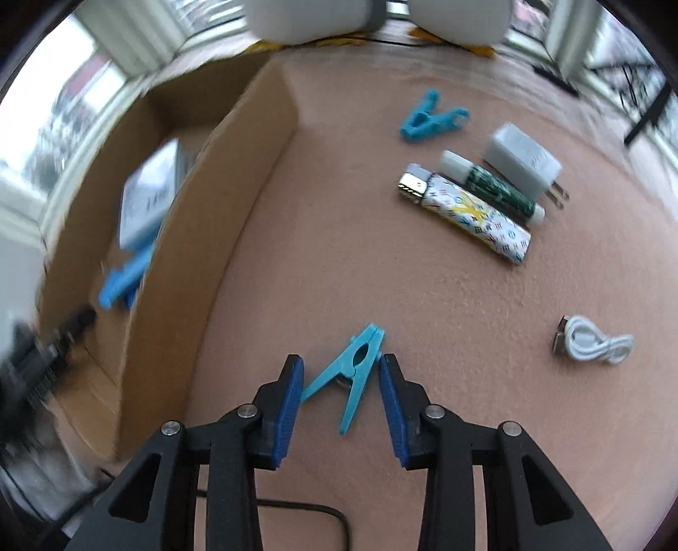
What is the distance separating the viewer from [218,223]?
0.120 m

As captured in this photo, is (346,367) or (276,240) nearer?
(346,367)

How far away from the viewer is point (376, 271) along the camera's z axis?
0.134 metres

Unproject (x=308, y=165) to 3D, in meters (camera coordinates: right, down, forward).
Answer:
(-0.021, -0.084, 0.155)

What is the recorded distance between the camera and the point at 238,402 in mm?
131

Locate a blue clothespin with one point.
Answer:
(352, 373)

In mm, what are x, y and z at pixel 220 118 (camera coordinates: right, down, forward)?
(-104, -152, 171)

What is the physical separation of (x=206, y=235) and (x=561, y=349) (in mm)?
202

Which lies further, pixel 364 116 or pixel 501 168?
pixel 364 116

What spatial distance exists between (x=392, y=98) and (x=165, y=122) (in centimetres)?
22.2

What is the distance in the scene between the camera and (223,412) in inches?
5.16

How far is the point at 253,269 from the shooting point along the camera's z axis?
0.477 feet

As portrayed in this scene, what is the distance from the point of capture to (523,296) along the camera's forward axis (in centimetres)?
11.9

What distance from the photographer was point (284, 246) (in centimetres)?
14.5

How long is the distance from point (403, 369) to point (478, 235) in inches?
3.14

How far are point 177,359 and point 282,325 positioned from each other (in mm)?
62

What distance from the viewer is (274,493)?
11.7 cm

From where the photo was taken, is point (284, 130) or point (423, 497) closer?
point (423, 497)
